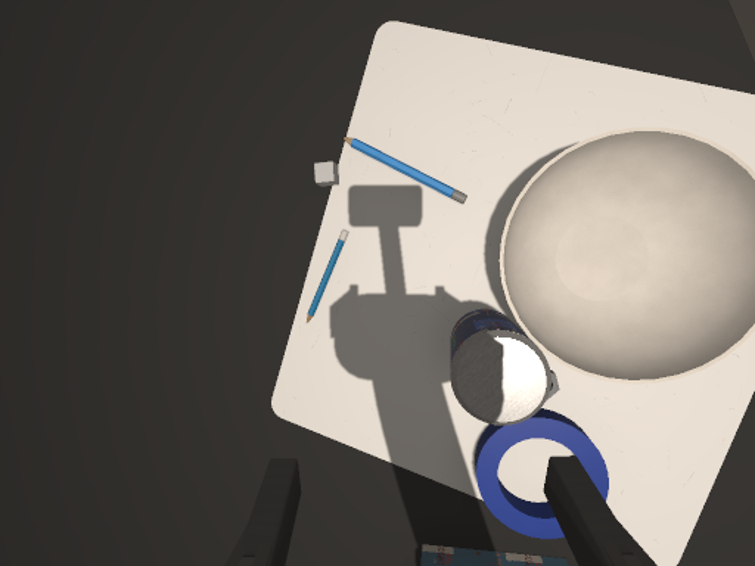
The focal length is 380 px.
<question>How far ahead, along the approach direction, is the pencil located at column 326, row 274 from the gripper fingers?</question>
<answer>29.9 cm</answer>
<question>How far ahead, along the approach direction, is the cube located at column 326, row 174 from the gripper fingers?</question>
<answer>31.5 cm</answer>
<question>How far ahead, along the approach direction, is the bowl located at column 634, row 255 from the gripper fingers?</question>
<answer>25.6 cm</answer>
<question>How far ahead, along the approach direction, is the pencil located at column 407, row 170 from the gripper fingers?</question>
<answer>31.2 cm</answer>
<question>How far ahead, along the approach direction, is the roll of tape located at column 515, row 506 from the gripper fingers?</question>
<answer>19.1 cm</answer>
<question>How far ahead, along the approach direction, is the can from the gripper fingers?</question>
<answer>14.6 cm</answer>
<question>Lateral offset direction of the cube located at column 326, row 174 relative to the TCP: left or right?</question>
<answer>Left</answer>
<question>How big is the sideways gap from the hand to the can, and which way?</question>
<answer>Right 6.9 cm</answer>
